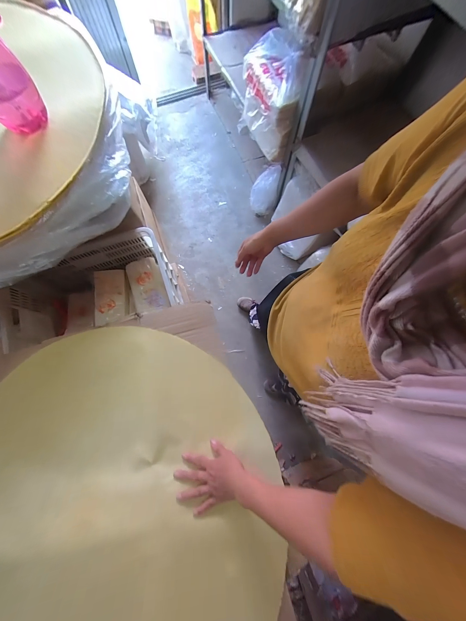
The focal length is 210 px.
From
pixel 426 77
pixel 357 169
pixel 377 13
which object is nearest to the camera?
pixel 357 169

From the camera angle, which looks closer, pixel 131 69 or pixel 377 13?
pixel 377 13

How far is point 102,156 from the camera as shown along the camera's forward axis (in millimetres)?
552

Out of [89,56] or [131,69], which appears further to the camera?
[131,69]

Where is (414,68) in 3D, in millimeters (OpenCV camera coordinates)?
(732, -976, 861)

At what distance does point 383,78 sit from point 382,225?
46.39 inches

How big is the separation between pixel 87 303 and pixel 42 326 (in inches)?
8.13

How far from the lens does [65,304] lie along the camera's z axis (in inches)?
41.88

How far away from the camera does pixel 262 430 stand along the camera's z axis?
524mm

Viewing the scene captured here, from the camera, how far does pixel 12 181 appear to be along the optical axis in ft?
1.659

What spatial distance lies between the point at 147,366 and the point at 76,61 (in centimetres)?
89.3

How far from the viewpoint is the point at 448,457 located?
0.365 feet

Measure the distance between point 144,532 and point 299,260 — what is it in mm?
1400

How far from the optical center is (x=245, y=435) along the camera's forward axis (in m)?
0.526

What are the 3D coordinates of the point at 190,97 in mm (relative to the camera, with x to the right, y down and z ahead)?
(-350, -1751, 1756)

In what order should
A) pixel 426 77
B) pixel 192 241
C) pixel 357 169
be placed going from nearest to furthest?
pixel 357 169
pixel 426 77
pixel 192 241

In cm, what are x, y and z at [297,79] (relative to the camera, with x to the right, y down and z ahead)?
(26.6, -95.1, 87.7)

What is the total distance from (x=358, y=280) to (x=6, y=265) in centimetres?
77.6

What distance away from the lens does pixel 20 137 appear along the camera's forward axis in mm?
510

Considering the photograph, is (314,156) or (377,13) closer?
(377,13)

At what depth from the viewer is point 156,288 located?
3.383 ft

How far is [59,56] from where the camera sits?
603mm

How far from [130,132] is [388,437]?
1858 millimetres
